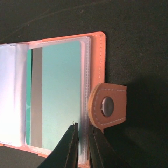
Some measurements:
[request] Say how the jaws should travel, in their own frame, to arrive at the teal credit card at 61,94. [centimetres]
[reply] 1.7 centimetres left; 1.8 centimetres up; 2.1 centimetres forward
